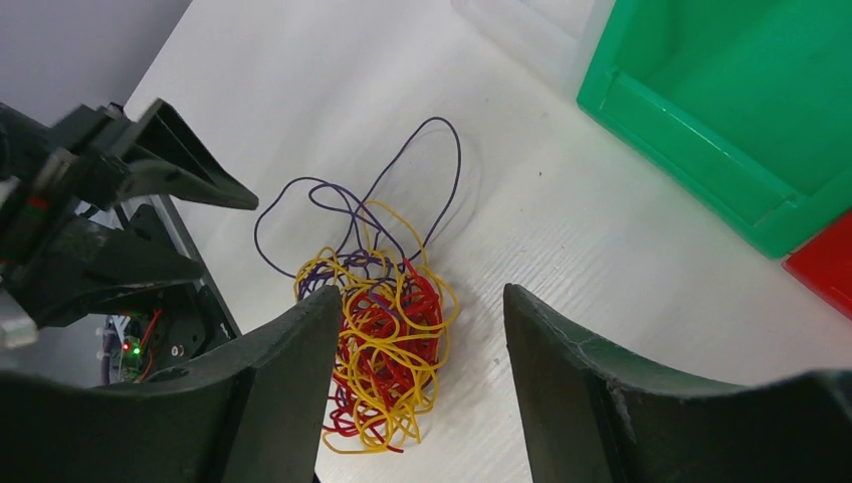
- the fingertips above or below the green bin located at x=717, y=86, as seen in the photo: below
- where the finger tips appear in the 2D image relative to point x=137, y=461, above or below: above
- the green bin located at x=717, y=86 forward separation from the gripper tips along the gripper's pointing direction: 12.6 cm
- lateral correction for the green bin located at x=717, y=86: right by 15.6 cm
